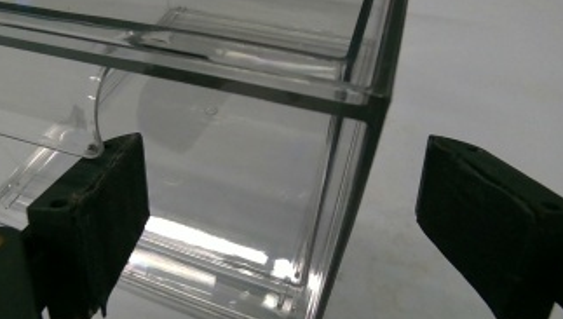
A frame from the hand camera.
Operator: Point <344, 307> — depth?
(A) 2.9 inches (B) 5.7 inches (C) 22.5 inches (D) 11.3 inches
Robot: (B)
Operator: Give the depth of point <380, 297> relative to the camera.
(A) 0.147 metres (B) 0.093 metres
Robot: (A)
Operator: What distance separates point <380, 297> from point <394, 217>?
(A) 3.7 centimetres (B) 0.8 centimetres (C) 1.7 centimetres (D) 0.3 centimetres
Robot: (A)
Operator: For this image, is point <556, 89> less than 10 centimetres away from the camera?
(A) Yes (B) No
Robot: (B)
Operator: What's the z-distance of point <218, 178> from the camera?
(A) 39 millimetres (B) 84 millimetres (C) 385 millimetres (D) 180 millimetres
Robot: (D)
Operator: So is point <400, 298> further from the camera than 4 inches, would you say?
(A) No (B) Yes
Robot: (B)
